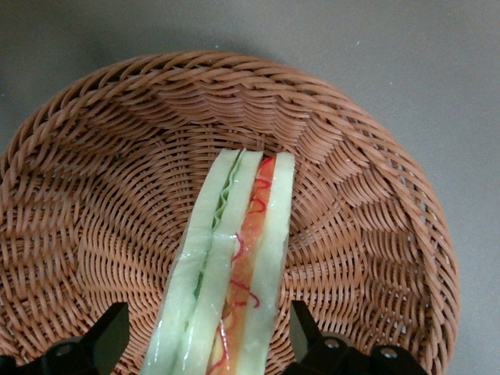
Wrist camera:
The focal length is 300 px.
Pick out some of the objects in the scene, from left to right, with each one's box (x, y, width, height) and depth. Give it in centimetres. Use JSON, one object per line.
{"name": "brown wicker basket", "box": [0, 52, 459, 322], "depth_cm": 21.6}
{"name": "wrapped sandwich", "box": [141, 149, 154, 226], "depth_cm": 12.9}

